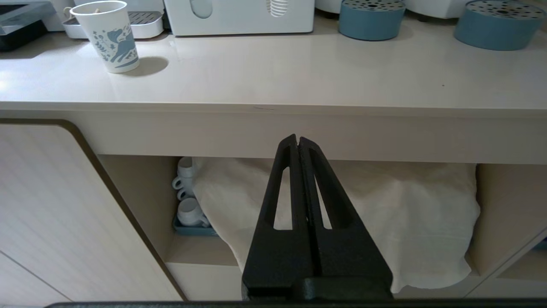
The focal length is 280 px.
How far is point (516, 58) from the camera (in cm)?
45.8
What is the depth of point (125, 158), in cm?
54.7
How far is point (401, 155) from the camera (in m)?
0.42
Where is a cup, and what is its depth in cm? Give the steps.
Position in the image: (190, 215)
Edges: (182, 199), (196, 226)
Span in the image = sqrt((196 - 182)**2 + (226 - 199)**2) = 30 px
True span ~ 8.2 cm
Distance = focal length * true span / span in the image = 280 * 8.2 / 30 = 76.5 cm
